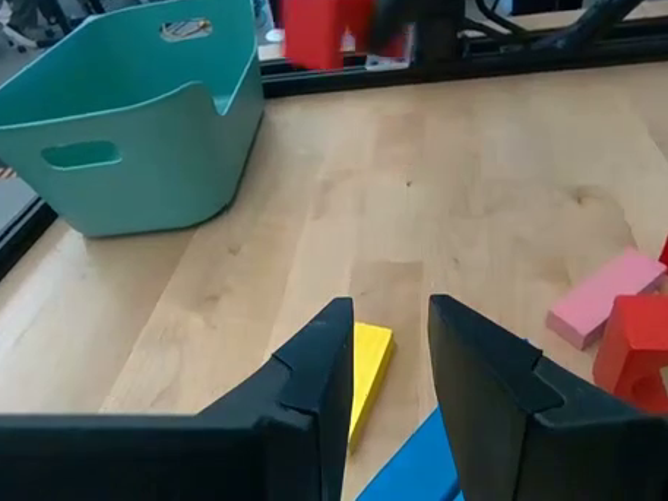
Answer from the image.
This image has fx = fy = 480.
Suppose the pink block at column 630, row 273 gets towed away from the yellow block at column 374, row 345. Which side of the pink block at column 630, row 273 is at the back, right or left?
left

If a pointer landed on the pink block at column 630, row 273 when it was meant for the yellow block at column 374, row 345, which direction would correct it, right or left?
left

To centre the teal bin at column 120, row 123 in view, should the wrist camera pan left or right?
left

